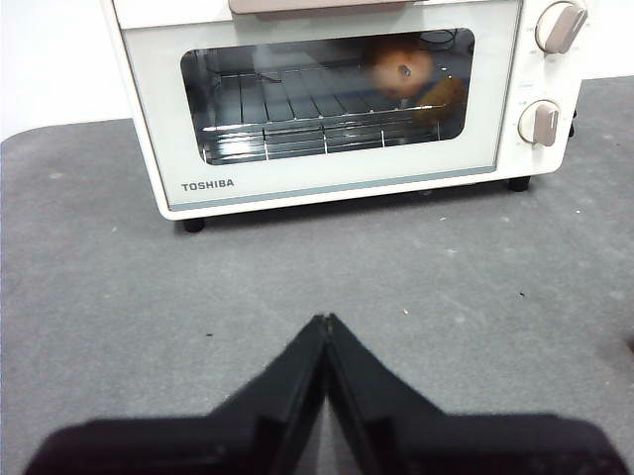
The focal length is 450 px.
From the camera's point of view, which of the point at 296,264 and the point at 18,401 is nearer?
the point at 18,401

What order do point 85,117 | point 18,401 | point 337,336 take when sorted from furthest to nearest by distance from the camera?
point 85,117 > point 18,401 > point 337,336

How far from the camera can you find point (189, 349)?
0.952 feet

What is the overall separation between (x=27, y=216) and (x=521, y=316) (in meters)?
0.460

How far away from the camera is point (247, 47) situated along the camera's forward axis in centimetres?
31.8

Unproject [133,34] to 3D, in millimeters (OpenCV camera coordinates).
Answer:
(-127, -136, 301)

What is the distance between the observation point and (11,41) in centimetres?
61.8

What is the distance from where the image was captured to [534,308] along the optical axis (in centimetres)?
30.6

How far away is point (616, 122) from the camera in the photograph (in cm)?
58.9

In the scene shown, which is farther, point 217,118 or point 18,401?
point 217,118

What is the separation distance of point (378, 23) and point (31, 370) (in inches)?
12.88

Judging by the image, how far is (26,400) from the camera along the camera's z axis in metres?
0.263

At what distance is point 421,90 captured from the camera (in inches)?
14.05

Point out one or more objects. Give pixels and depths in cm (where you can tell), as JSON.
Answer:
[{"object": "flat dark grey matte table", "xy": [475, 287], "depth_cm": 32.7}, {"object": "dark glass door", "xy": [327, 94]}]

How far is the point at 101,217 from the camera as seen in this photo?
0.445 meters

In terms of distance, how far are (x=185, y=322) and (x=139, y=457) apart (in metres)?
0.273

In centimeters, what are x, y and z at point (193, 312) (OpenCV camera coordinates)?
(-9.3, 5.3, 32.0)

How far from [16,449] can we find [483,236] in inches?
13.76
